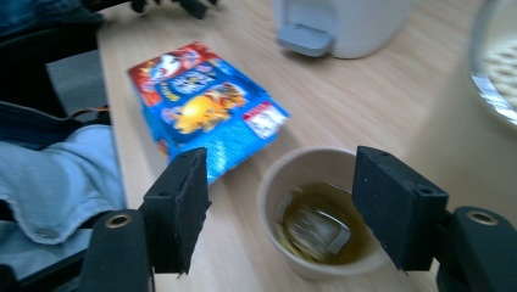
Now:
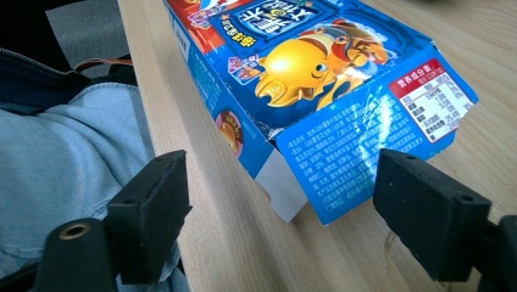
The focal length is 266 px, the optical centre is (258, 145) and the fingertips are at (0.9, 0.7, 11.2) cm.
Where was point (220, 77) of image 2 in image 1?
[156, 120]
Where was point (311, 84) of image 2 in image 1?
[203, 120]
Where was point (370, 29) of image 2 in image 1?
[239, 88]
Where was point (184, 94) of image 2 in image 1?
[143, 130]
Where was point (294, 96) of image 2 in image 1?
[194, 127]
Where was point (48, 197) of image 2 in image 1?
[51, 197]
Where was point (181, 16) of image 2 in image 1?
[137, 84]
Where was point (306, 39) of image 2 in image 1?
[206, 95]
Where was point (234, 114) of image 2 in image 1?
[165, 140]
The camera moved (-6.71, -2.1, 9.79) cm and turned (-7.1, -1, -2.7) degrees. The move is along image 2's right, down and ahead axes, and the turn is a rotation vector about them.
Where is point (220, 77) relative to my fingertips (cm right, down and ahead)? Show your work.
Same point in image 1: (156, 120)
Lens distortion: small
Without the rotation = (156, 120) rotated by (7.1, 1, 2.7) degrees = (161, 82)
Shift in x = 161 − 220 = -59 px
Pixels from centre = 161 − 258 = -97 px
Depth = (focal length × move right − pixels from centre × move ahead) ÷ shift = (266 × (-6.71) − (-97) × 9.79) ÷ (-59) = (-1784.86 − (-949.63)) ÷ (-59) = -835.23 ÷ (-59) = 14.2 cm
Right of the camera = (x − centre x) × depth ÷ focal length = (220 − 258) × 14.2 ÷ 266 = -2.0 cm
Down from the camera = (y − centre y) × depth ÷ focal length = (77 − 145) × 14.2 ÷ 266 = -3.6 cm
From the fingertips = (right, down, depth) − fingertips = (-2.0, -3.6, 14.2) − (0.9, 0.7, 11.2) = (-2.9, -4.3, 3.0) cm
If I closed now, would that point be between the fingertips? no
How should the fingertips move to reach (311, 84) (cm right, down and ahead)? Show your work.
Same point in image 1: (203, 120)
Lens distortion: small
Without the rotation = (203, 120) rotated by (7.1, 1, 2.7) degrees = (209, 84)
Shift in x = 209 − 311 = -102 px
Pixels from centre = 209 − 258 = -49 px
Depth = (focal length × move right − pixels from centre × move ahead) ÷ shift = (266 × (-6.71) − (-49) × 9.79) ÷ (-102) = (-1784.86 − (-479.71)) ÷ (-102) = -1305.15 ÷ (-102) = 12.8 cm
Right of the camera = (x − centre x) × depth ÷ focal length = (311 − 258) × 12.8 ÷ 266 = 2.6 cm
Down from the camera = (y − centre y) × depth ÷ focal length = (84 − 145) × 12.8 ÷ 266 = -2.9 cm
From the fingertips = (right, down, depth) − fingertips = (2.6, -2.9, 12.8) − (0.9, 0.7, 11.2) = (1.7, -3.6, 1.6) cm
If I closed now, would that point be between the fingertips? no
